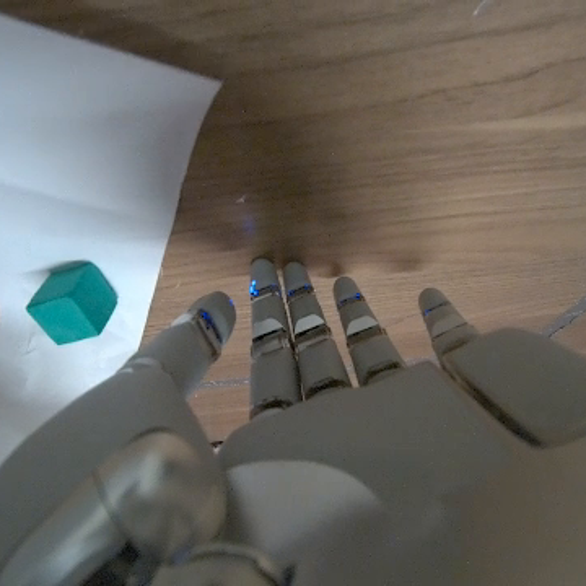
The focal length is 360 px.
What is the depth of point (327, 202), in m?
0.161
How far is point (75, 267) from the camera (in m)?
0.169
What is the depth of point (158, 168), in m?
0.136
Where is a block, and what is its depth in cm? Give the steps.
Pixel: (72, 305)
Endpoints: (47, 276), (102, 331)
Apparent size = sqrt((102 - 47)^2 + (331 - 276)^2) = 78 px
True size ≈ 3.5 cm
Depth = focal length * true size / apparent size = 360 * 3.5 / 78 = 16.2 cm
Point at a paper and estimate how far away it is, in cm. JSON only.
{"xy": [64, 155], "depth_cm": 12.7}
